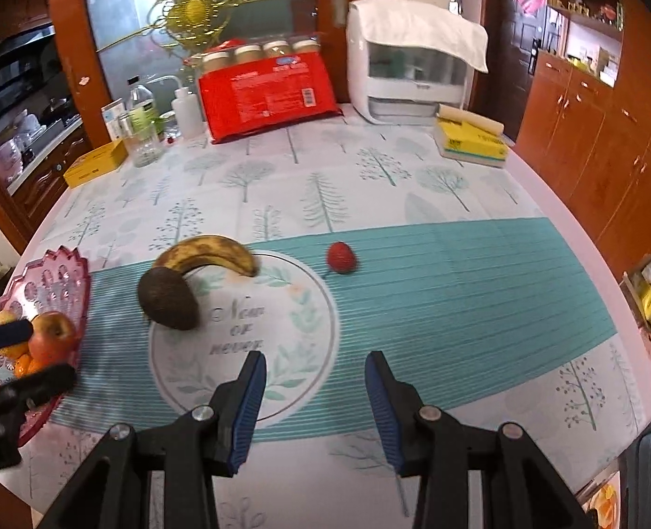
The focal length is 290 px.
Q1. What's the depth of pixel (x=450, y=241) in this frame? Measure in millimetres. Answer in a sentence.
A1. Pixel (x=450, y=241) is at a depth of 345 millimetres.

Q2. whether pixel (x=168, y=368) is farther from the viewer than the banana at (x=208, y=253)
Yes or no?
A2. no

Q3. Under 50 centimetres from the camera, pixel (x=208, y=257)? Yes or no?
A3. yes

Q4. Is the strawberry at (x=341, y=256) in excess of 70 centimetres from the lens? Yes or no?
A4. no

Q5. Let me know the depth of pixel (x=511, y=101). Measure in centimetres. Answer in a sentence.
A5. Relative to the camera, pixel (x=511, y=101) sits at a depth of 196.2 centimetres.

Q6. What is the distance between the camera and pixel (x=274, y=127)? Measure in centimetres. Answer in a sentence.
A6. In camera coordinates, pixel (x=274, y=127) has a depth of 58.8 centimetres.

